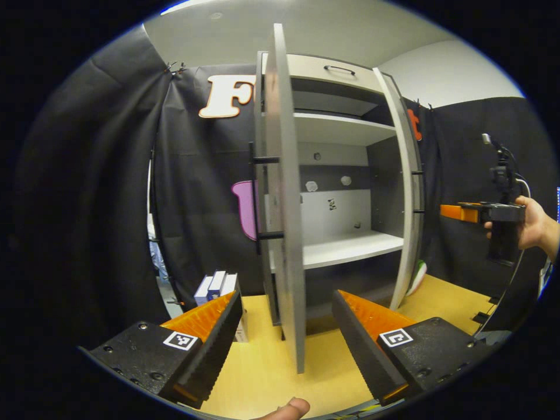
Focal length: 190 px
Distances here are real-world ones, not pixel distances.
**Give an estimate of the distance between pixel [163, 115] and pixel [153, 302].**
91.7 centimeters

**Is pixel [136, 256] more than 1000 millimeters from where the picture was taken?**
No

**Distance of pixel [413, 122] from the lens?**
78.9 centimeters

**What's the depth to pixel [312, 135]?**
62.9 centimeters

